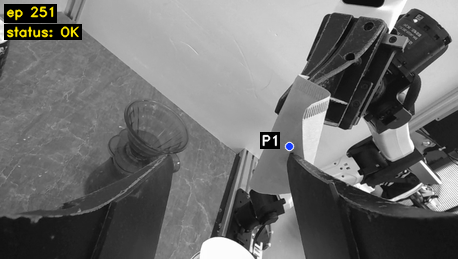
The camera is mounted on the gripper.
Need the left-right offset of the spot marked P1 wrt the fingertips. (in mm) Best guess: 38 mm to the right.
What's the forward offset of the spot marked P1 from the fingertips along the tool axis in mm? 7 mm more.
